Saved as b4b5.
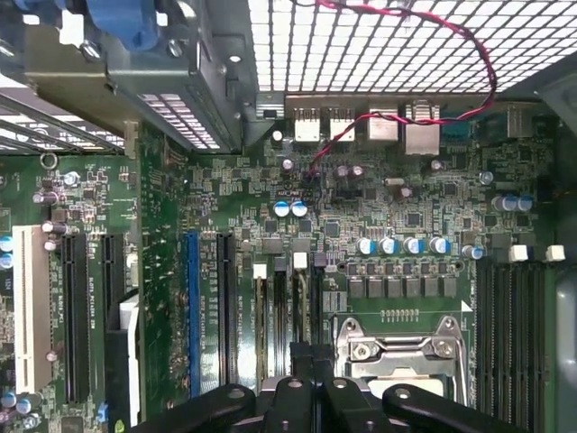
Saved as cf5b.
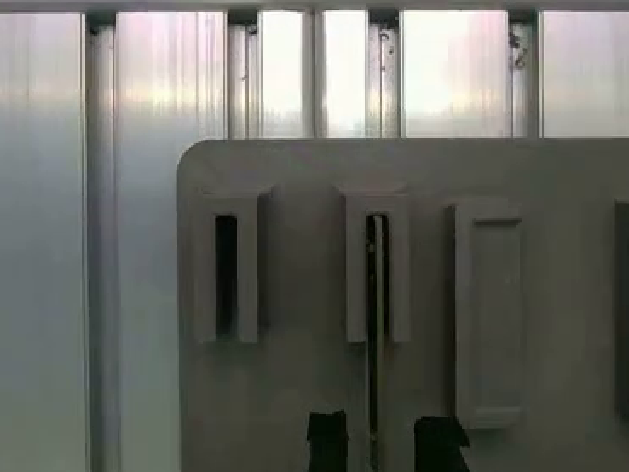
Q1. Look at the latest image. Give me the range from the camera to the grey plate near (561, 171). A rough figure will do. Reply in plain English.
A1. It's 18cm away.

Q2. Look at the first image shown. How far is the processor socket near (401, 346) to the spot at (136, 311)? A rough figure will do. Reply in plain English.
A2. Best guess: 14cm.

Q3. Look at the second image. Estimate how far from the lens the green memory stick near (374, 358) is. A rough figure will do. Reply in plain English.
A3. The green memory stick near (374, 358) sits about 18cm away.

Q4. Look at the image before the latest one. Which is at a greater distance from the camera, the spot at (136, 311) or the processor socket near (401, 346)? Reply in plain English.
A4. the processor socket near (401, 346)

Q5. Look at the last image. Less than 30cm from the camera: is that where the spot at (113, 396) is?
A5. yes

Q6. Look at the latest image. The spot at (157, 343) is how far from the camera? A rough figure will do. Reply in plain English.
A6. It's about 19cm away.

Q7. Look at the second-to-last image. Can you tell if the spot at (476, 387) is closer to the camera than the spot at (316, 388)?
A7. no

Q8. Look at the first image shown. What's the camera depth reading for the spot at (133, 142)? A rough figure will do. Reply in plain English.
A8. It's 13cm away.

